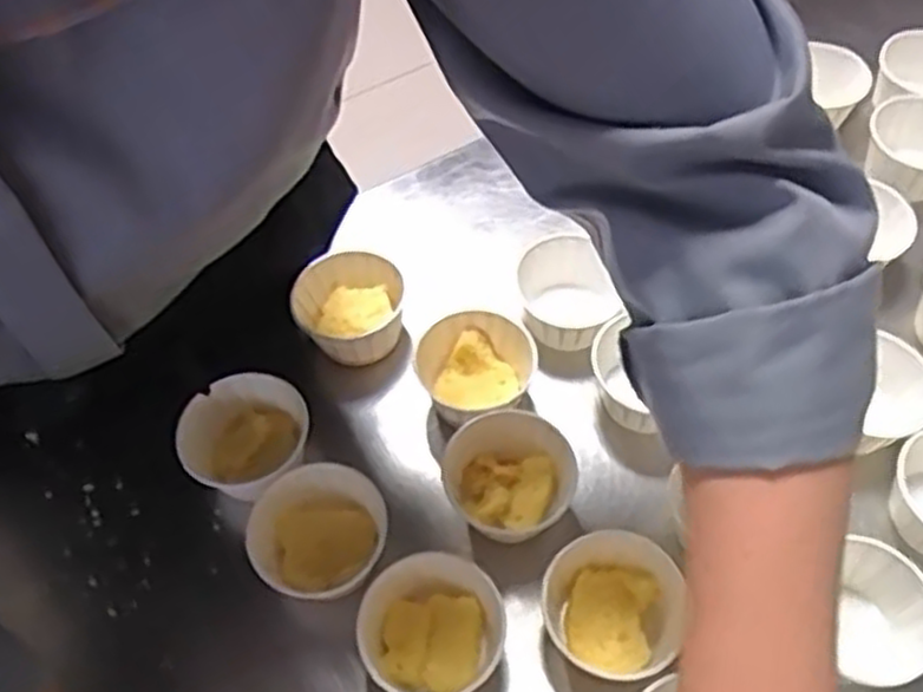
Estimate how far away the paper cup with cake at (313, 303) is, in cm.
51.7
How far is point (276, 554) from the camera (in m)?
0.419
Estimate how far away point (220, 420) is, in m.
0.451
